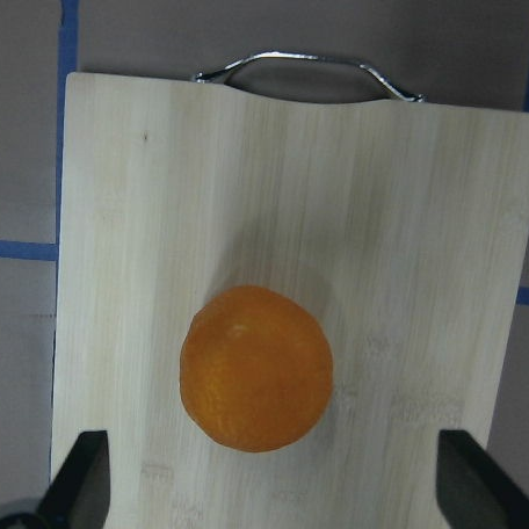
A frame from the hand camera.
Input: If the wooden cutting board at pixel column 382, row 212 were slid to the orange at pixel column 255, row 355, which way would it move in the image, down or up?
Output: down
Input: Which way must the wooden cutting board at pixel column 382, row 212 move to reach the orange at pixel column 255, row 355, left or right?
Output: left
